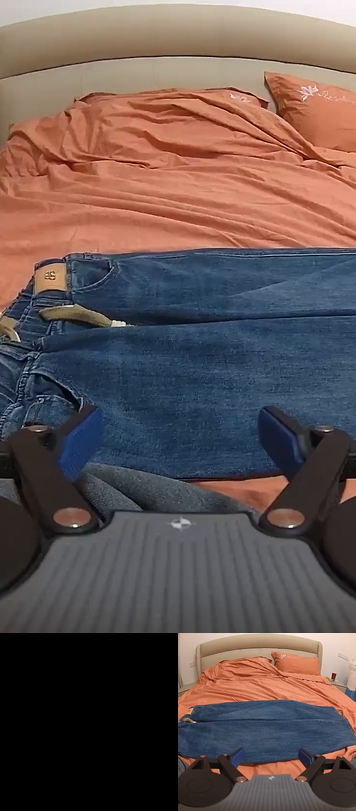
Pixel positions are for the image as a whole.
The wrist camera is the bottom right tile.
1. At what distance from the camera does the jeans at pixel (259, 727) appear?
40.2 cm.
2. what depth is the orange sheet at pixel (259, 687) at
77.5 cm.
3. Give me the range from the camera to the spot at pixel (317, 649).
118.6 cm.
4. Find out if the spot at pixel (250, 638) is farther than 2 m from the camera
No.
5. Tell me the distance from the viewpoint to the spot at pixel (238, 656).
114.6 cm.
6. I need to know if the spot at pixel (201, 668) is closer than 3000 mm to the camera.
Yes.
